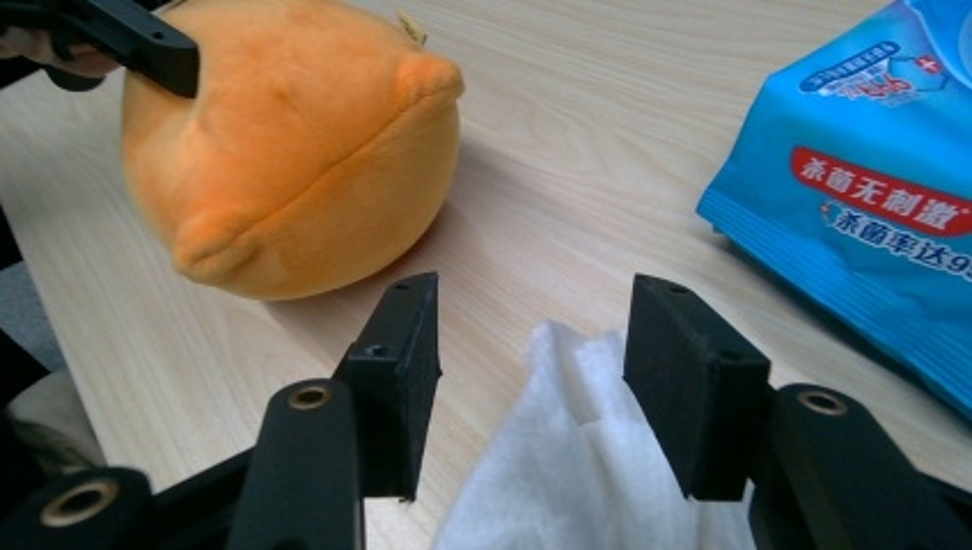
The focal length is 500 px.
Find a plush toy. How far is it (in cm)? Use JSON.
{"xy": [287, 168], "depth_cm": 15.7}
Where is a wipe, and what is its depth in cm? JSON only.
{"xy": [837, 193], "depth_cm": 14.2}
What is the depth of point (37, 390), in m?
0.349
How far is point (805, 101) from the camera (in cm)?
14.5
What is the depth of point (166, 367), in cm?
21.6
